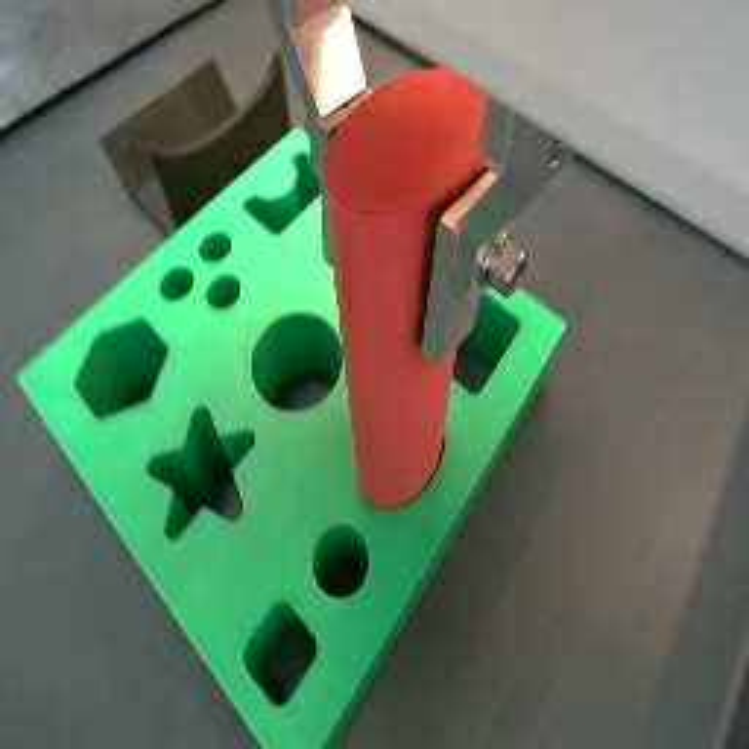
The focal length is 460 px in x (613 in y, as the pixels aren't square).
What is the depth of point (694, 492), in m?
0.279
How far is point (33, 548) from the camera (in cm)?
27.0
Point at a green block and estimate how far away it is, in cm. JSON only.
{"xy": [177, 390], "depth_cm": 25.5}
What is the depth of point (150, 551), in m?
0.217
